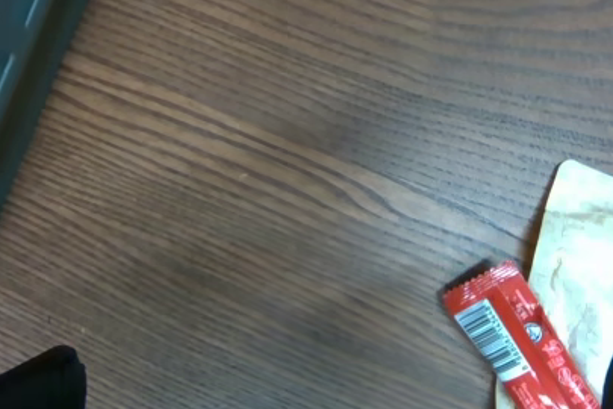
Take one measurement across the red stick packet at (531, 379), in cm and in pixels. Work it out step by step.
Physical size ≈ 2.8 cm
Opposite edges: (509, 393), (568, 358)
Size in the image = √((568 - 509)² + (393 - 358)²) = 69 px
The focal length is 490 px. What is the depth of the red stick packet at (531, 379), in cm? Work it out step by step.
Distance = focal length × physical size / size in the image = 490 × 2.8 / 69 = 19.9 cm
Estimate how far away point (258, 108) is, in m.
0.227
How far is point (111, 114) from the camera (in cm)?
22.9
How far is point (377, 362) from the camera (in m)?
0.219
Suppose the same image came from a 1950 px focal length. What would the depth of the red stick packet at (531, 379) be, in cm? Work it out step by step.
Distance = focal length × physical size / size in the image = 1950 × 2.8 / 69 = 79.1 cm
